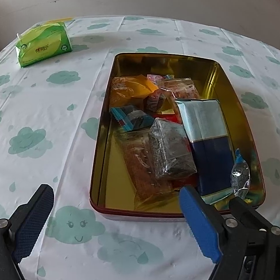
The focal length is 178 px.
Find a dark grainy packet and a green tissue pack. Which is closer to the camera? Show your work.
Dark grainy packet: pixel (171, 150), depth ~ 16.5 cm
Green tissue pack: pixel (44, 44), depth ~ 34.3 cm
Depths: 16.5 < 34.3
Closer to the camera: dark grainy packet
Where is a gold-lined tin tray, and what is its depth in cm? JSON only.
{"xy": [109, 173], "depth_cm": 20.7}
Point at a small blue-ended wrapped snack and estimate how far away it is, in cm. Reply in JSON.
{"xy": [240, 173], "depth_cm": 15.2}
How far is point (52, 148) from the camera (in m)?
0.234
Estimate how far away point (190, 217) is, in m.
0.091
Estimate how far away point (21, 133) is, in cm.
25.4
